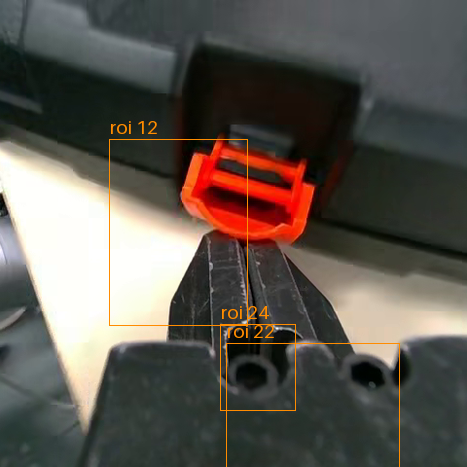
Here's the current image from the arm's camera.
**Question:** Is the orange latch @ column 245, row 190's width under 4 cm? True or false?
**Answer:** true

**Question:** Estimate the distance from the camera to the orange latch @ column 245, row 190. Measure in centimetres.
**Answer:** The orange latch @ column 245, row 190 sits about 9.2 cm away.

